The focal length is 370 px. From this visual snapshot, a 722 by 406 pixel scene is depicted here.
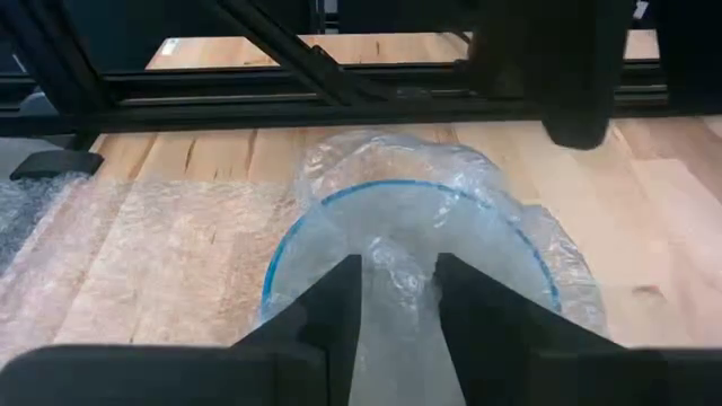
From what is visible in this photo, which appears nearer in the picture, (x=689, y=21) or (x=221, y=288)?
(x=689, y=21)

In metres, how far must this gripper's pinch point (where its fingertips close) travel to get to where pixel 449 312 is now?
0.022

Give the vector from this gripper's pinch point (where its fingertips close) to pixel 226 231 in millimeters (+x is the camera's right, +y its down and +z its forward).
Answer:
(-97, -2, 119)

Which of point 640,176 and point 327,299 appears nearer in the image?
point 327,299

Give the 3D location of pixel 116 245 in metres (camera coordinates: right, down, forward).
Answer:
(-0.149, 0.024, 0.218)

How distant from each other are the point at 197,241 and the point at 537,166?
240 mm

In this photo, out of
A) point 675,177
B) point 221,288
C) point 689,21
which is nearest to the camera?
point 689,21

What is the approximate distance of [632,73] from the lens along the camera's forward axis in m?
0.332

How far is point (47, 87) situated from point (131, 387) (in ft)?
1.141

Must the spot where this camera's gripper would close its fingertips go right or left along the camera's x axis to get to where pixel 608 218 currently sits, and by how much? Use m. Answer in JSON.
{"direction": "right", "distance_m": 0.151}

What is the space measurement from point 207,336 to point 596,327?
20.2 centimetres

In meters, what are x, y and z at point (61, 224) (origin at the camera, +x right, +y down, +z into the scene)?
(-0.191, 0.013, 0.229)

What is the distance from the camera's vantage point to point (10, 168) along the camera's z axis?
10.28 inches

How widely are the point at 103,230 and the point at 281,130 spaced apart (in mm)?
141

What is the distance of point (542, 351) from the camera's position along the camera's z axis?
0.056 m

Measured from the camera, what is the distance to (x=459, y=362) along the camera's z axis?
8.6cm

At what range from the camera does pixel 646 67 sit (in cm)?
33.2

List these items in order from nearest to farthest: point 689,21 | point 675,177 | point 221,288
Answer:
point 689,21 → point 221,288 → point 675,177

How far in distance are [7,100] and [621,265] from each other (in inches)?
18.08

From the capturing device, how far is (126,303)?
0.634 feet

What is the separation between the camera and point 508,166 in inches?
10.66

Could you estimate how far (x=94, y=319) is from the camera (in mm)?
187

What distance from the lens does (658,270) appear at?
21.7 centimetres

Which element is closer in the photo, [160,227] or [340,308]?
[340,308]

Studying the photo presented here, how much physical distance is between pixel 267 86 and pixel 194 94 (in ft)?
0.209

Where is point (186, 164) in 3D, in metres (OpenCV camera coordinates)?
(-0.130, -0.030, 0.268)

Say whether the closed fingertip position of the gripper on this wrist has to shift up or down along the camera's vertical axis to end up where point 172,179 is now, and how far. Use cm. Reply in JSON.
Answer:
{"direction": "up", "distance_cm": 3.6}
